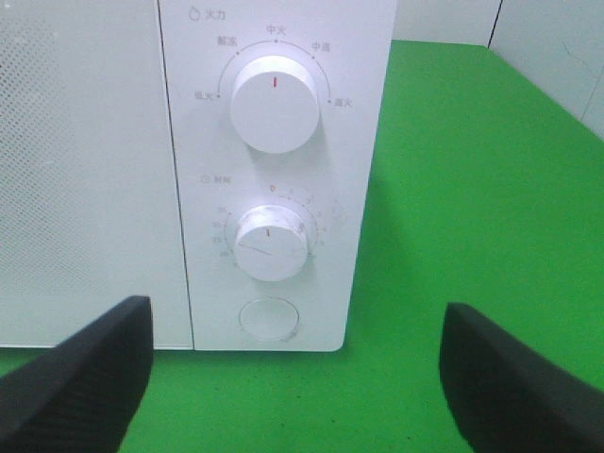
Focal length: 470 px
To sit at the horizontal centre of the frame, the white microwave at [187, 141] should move right.
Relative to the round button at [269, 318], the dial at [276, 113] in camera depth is closer.
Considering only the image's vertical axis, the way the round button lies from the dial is down.
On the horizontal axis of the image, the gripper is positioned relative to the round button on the right.
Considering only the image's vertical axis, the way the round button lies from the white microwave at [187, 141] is down.
